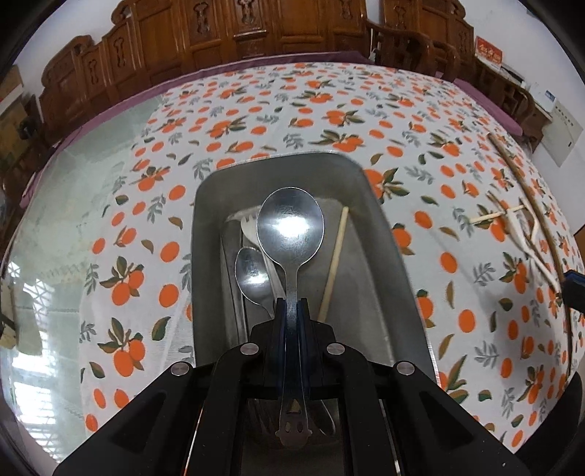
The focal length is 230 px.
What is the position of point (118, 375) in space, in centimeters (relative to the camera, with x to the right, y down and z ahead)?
(-15.8, 11.4, 13.3)

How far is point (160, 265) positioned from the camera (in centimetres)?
18.2

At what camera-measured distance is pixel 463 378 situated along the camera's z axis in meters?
0.12

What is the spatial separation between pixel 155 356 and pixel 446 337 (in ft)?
0.78

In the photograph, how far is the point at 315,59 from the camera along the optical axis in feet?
2.37

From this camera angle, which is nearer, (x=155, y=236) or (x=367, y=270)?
(x=367, y=270)

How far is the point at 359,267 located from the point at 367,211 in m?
0.04

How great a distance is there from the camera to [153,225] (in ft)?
0.67

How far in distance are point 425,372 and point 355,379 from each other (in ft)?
0.22

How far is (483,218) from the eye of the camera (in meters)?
0.19

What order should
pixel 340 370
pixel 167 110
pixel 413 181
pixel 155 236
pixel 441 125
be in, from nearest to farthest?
1. pixel 340 370
2. pixel 155 236
3. pixel 413 181
4. pixel 441 125
5. pixel 167 110

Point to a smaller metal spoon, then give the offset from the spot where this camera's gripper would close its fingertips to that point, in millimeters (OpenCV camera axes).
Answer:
(252, 274), offset (-29, -16, 30)

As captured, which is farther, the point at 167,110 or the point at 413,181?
the point at 167,110

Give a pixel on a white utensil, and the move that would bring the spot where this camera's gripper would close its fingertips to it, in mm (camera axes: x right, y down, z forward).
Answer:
(250, 224), offset (-33, -54, 44)

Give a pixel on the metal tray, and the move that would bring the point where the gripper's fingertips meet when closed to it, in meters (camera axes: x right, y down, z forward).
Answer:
(380, 234), offset (0.059, -0.045, 0.012)

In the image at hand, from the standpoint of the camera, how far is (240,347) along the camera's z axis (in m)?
0.08

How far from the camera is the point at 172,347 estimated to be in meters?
0.15

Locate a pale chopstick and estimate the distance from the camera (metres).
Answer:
[334, 263], 0.173 metres

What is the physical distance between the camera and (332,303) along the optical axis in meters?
0.16

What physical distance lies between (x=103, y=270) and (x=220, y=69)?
1.00 m

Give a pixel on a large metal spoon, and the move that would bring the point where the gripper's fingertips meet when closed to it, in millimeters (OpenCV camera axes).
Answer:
(290, 229), offset (-1, -47, 12)

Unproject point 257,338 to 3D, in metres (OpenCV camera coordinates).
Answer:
(-0.015, 0.039, 0.092)
